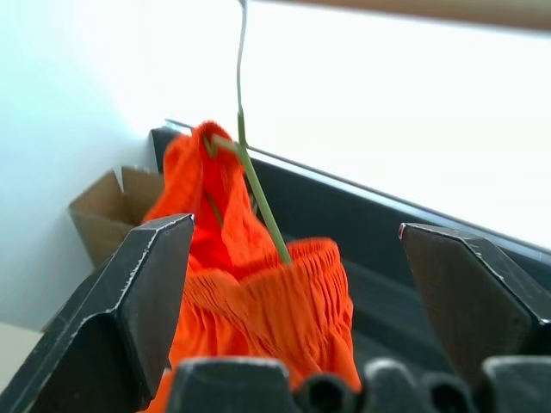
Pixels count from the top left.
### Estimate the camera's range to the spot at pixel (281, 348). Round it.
6in

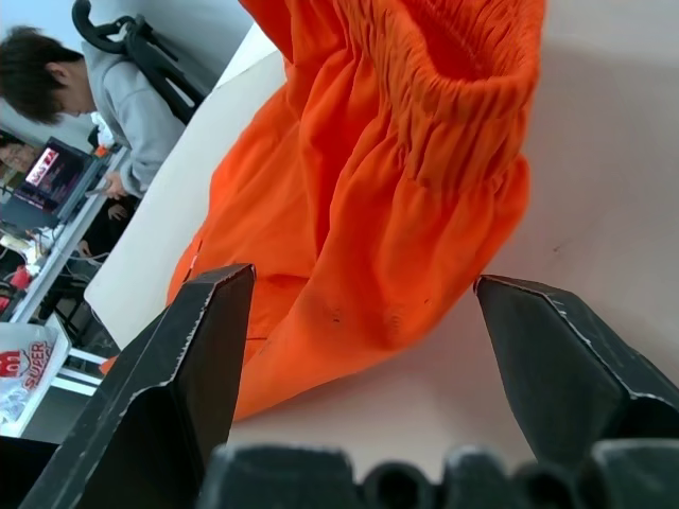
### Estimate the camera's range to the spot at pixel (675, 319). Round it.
4in

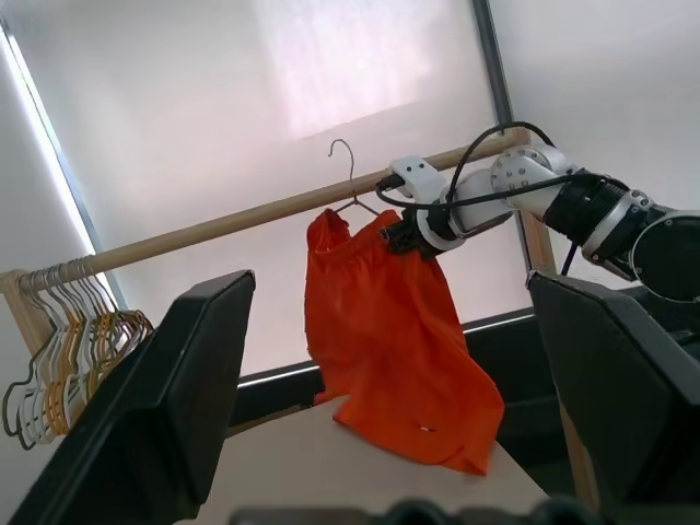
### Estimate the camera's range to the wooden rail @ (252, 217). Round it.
25in

